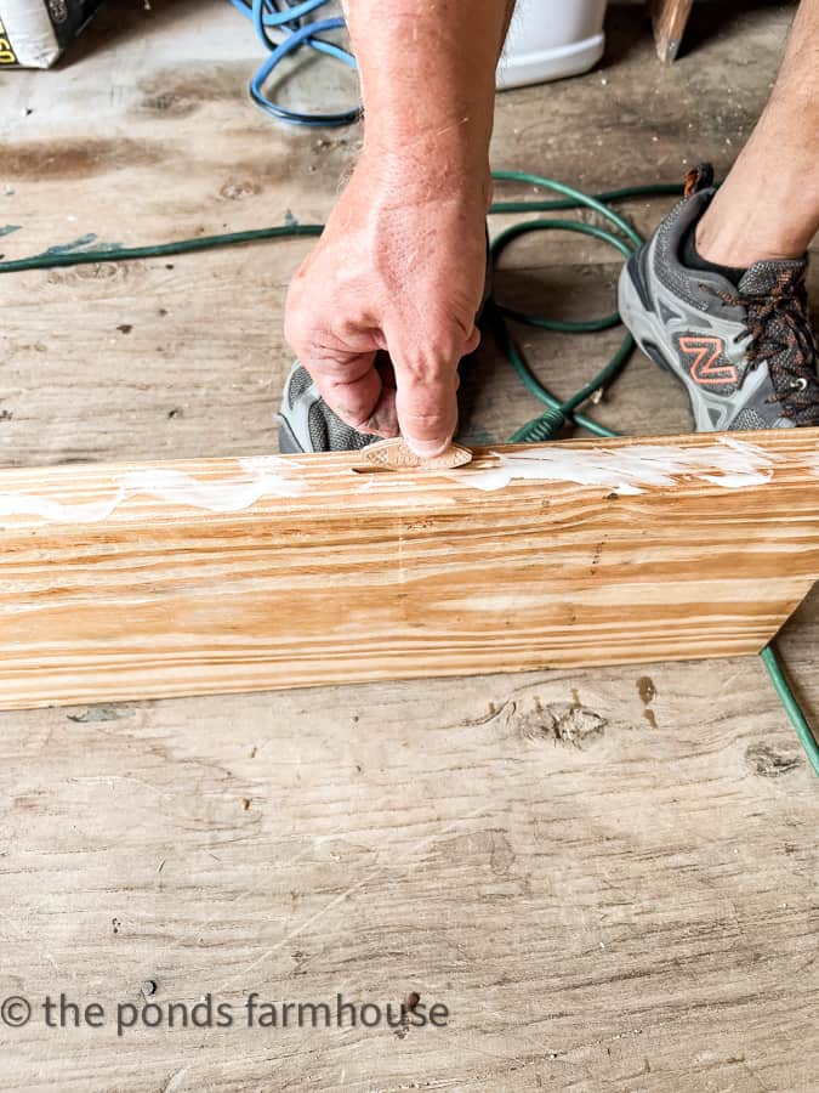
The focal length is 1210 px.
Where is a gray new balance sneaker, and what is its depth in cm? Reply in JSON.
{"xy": [313, 420], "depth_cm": 76.2}
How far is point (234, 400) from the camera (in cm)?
85.5
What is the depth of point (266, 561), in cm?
57.0
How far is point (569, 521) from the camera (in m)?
0.567
